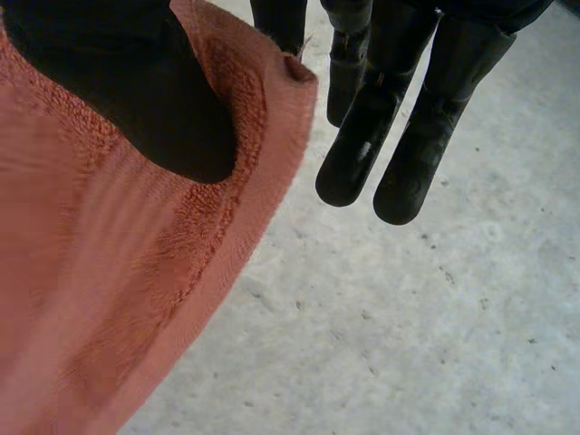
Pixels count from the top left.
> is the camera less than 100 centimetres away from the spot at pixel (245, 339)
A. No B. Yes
B. Yes
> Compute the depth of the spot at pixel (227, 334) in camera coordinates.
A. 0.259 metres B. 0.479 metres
B. 0.479 metres
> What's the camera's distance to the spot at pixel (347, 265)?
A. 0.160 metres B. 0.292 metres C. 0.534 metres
C. 0.534 metres
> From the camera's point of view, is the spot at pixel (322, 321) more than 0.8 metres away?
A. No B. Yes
A. No
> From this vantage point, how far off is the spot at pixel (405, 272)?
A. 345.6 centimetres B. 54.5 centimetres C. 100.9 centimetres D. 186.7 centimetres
B. 54.5 centimetres
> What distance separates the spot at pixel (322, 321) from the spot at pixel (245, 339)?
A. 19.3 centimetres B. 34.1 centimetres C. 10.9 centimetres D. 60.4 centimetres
C. 10.9 centimetres
